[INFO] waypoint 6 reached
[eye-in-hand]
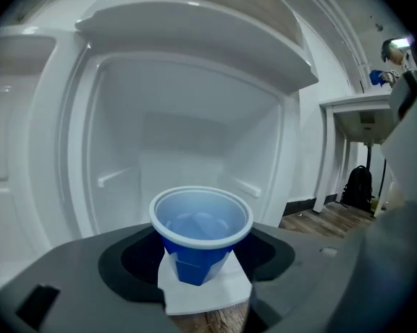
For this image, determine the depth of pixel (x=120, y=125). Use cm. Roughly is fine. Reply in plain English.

The scene depth at pixel (x=120, y=125) is 13 centimetres.

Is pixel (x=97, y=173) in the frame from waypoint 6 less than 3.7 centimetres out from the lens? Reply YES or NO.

NO

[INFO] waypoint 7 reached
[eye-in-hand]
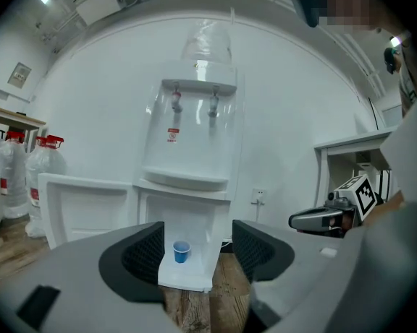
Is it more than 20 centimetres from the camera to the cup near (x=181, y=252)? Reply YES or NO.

YES

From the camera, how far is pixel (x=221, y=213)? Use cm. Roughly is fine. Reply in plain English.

Pixel (x=221, y=213) appears at a camera distance of 33 centimetres.

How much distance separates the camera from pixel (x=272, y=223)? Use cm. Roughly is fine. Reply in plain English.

Pixel (x=272, y=223) has a depth from the camera of 60 centimetres.

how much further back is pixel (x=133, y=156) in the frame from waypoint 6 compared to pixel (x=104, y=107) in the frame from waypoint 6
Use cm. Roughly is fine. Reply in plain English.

How much farther pixel (x=133, y=156) in the frame from waypoint 6 is than pixel (x=104, y=107) in the frame from waypoint 6 from the camera: 11 centimetres.

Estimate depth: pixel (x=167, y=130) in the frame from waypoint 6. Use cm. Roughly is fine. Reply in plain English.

Pixel (x=167, y=130) in the frame from waypoint 6 is at a depth of 23 centimetres.

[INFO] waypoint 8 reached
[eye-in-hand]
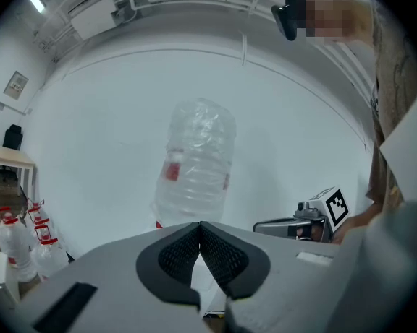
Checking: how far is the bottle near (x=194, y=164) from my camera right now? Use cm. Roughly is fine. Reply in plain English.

In camera coordinates, the bottle near (x=194, y=164) has a depth of 29 centimetres.

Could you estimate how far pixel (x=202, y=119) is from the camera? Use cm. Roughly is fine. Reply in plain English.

From the viewpoint of this photo, pixel (x=202, y=119) is 30 centimetres away.

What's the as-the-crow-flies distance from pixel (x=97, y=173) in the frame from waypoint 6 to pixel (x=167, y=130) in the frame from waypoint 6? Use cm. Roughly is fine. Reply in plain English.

The real-world distance between pixel (x=97, y=173) in the frame from waypoint 6 and pixel (x=167, y=130) in the frame from waypoint 6 is approximately 17 centimetres.

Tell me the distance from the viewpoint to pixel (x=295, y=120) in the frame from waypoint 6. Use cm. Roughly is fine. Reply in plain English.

Pixel (x=295, y=120) in the frame from waypoint 6 sits 13 centimetres from the camera.

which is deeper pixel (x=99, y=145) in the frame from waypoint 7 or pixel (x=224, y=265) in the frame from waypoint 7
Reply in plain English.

Of pixel (x=99, y=145) in the frame from waypoint 7 and pixel (x=224, y=265) in the frame from waypoint 7, the one farther from the camera is pixel (x=224, y=265) in the frame from waypoint 7.

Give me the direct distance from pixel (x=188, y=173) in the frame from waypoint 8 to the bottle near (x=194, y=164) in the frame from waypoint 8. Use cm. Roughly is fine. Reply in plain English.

The distance separating pixel (x=188, y=173) in the frame from waypoint 8 and the bottle near (x=194, y=164) in the frame from waypoint 8 is roughly 3 centimetres.

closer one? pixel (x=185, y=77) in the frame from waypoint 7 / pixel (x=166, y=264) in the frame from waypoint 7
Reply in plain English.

Between pixel (x=185, y=77) in the frame from waypoint 7 and pixel (x=166, y=264) in the frame from waypoint 7, the one more in the foreground is pixel (x=185, y=77) in the frame from waypoint 7.

